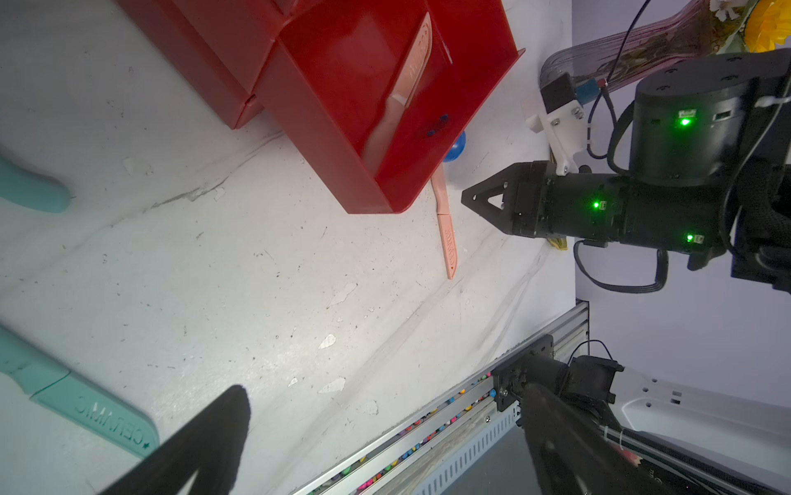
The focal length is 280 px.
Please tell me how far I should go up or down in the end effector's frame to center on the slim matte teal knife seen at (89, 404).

82mm down

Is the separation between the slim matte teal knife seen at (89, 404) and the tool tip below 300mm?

yep

